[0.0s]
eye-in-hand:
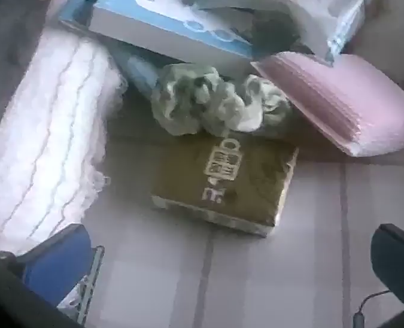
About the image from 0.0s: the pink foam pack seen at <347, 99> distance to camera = 24.0 centimeters
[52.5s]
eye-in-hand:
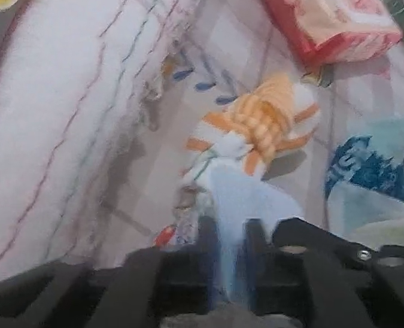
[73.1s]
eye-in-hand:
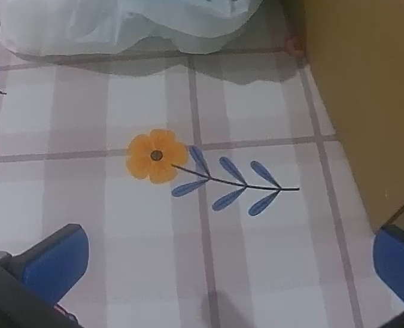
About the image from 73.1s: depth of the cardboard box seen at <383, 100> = 20.2 centimeters
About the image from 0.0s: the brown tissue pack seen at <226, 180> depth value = 25.0 centimeters
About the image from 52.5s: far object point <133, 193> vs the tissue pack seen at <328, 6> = the tissue pack seen at <328, 6>
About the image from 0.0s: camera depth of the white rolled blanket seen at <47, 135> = 24.2 centimeters
